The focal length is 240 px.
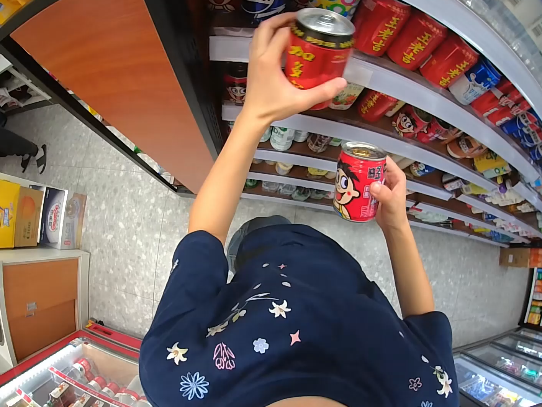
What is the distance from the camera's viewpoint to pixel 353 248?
1494 mm

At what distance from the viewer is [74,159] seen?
1475 mm

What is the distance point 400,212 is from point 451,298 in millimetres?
2236

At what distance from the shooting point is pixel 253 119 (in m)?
0.26

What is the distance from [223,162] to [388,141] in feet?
1.55

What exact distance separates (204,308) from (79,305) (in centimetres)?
176.1

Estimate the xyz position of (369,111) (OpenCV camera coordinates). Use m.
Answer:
(0.213, -0.203, 0.449)

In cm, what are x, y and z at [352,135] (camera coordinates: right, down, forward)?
(21.1, -17.9, 56.8)

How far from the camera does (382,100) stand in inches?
15.71

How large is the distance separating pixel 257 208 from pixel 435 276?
1.62 m

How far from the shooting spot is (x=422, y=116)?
1.326ft

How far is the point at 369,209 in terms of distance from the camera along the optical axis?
28.0cm

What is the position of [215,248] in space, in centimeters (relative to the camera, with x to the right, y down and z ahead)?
(-8.1, 6.6, 33.3)

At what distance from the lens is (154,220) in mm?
1440

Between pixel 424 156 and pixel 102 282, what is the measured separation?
77.95 inches

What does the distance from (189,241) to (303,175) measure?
720 millimetres

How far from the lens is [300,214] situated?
1507 millimetres

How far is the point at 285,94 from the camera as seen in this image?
0.743 feet
